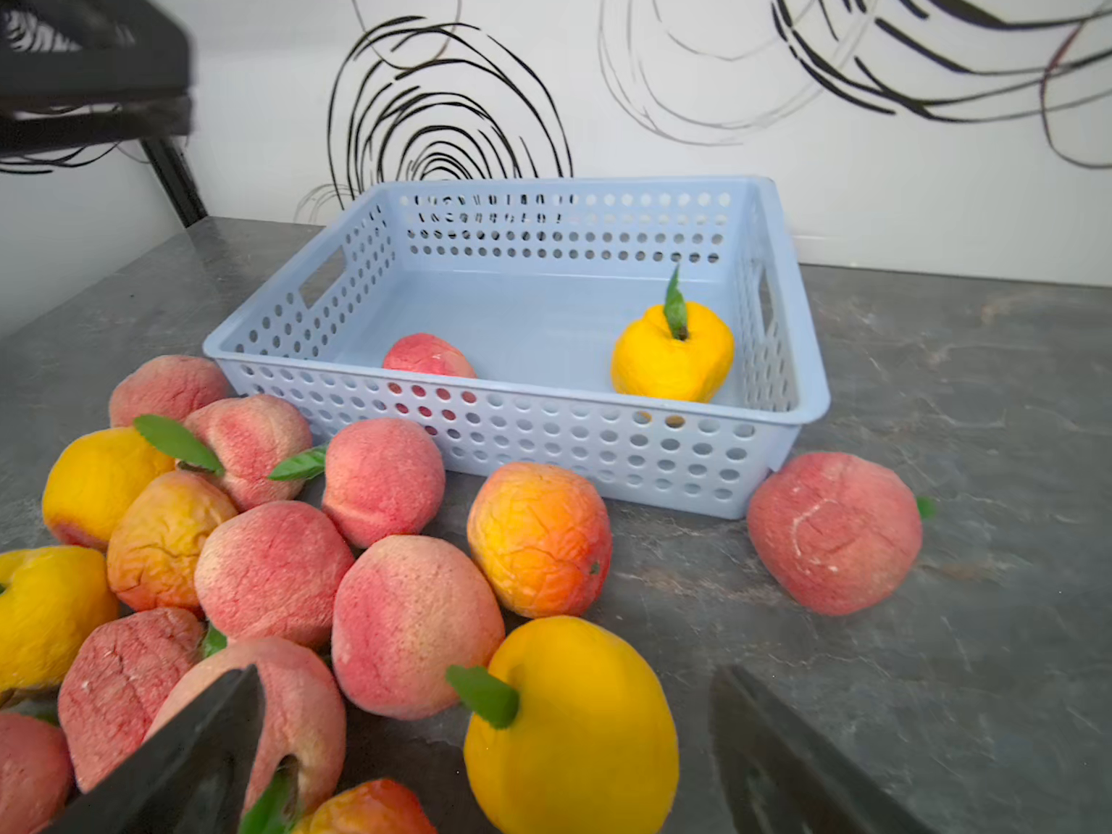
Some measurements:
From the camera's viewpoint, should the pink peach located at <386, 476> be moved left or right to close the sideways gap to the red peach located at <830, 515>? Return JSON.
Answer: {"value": "right"}
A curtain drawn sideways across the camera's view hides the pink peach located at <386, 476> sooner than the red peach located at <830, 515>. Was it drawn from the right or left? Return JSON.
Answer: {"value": "left"}
